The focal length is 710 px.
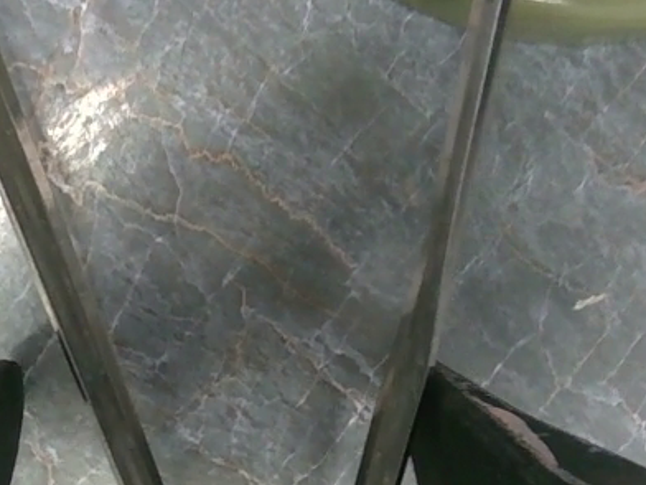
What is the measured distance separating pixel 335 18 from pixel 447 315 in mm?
66

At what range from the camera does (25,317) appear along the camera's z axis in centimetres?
14.2

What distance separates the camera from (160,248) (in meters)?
0.146

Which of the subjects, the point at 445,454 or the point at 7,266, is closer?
the point at 445,454

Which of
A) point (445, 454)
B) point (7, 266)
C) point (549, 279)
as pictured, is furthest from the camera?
point (549, 279)

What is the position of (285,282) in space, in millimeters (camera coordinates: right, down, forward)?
(-8, 9, 151)

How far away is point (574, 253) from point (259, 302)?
0.069 metres

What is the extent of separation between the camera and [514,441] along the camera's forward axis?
0.332 feet

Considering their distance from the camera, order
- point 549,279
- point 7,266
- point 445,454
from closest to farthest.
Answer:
point 445,454 → point 7,266 → point 549,279

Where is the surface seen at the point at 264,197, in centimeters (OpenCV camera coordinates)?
(-1.2, -0.9, 14.8)

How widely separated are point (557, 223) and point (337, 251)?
0.048 m

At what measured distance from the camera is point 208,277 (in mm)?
148

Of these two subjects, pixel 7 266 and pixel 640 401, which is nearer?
pixel 7 266

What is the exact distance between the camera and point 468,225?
0.515 feet

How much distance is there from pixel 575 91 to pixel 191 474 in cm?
11.5

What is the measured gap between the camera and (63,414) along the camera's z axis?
0.146 m

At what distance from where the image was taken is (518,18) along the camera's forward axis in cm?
14.7

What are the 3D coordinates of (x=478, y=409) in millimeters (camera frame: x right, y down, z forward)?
(24, 26, 113)

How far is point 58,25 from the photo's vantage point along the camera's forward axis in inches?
5.38

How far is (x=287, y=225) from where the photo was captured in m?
0.150

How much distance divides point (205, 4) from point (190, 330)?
0.217 feet

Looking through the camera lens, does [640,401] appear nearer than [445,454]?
No
